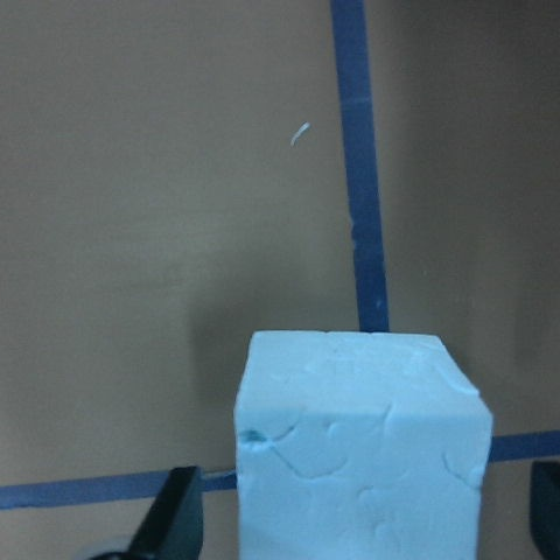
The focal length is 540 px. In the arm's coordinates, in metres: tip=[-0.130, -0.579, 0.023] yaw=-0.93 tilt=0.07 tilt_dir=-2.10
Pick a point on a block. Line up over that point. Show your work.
Block: pixel (361, 449)
Going straight down, the gripper lands at: (362, 476)
Error right in the picture ≈ -0.004 m
Error up in the picture ≈ 0.025 m
Picture right, in the arm's axes = (cos(yaw), sin(yaw)) = (cos(-0.93), sin(-0.93)) = (0.598, -0.802)
Picture up, in the arm's axes = (-sin(yaw), cos(yaw)) = (0.802, 0.598)
Move = error right · picture right + error up · picture up = -0.004 · (0.598, -0.802) + 0.025 · (0.802, 0.598) = (0.018, 0.018) m
Goal = tip + move = (-0.130, -0.579) + (0.018, 0.018) = (-0.112, -0.561) m
Length of the move = √(0.018² + 0.018²) = 0.025 m
Lined up before moving (within 0.02 m)? 0.025 ≥ 0.02, so no
